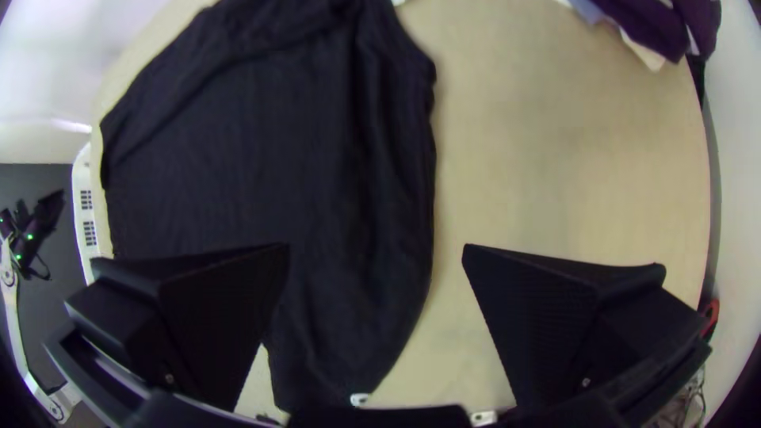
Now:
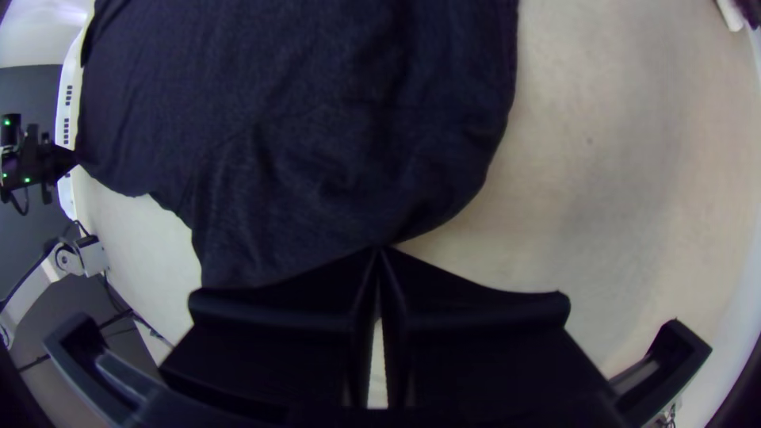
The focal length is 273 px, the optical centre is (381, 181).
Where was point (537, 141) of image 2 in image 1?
[458, 261]
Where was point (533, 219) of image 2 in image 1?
[465, 302]
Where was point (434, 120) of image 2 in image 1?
[395, 263]
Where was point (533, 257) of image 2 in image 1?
[472, 321]
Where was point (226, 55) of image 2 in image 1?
[258, 223]
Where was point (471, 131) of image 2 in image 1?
[416, 267]
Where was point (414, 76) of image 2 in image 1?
[380, 240]
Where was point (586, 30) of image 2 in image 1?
[486, 177]
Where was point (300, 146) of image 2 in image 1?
[324, 284]
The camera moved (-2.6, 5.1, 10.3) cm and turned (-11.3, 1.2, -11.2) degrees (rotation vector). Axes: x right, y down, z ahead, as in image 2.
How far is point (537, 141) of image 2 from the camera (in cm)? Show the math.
Match in image 1: (458, 261)
Lens distortion: too large to triangulate
Depth ≈ 11.1 cm
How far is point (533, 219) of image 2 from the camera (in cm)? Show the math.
Match in image 1: (465, 302)
Lens distortion: too large to triangulate
Depth ≈ 11.6 cm
